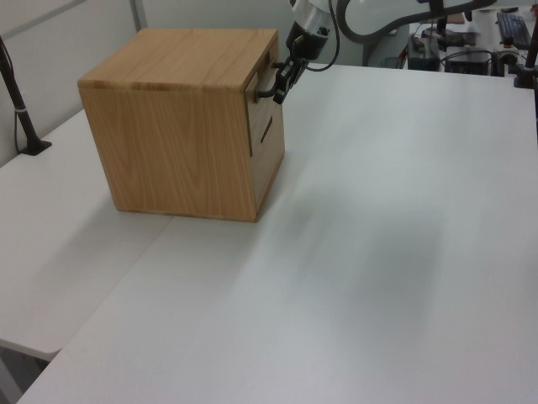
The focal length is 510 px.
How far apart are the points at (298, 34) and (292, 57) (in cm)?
4.7
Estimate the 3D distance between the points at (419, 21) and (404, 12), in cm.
2.9
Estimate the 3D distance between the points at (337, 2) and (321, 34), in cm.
6.4
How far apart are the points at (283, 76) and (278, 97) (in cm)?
8.6
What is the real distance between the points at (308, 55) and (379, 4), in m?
0.214
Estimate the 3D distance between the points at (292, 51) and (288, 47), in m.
0.012
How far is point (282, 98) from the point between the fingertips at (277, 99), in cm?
1.8
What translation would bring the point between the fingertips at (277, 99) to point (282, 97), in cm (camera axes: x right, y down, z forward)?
1.1, -0.2, -1.8
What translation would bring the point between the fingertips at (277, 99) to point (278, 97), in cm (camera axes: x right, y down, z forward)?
0.1, -0.1, -2.1
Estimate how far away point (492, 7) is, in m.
0.829
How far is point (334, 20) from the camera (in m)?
0.972
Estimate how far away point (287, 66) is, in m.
1.034
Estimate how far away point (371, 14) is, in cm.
84.2
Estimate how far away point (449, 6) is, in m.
0.819
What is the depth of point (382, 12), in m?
0.839
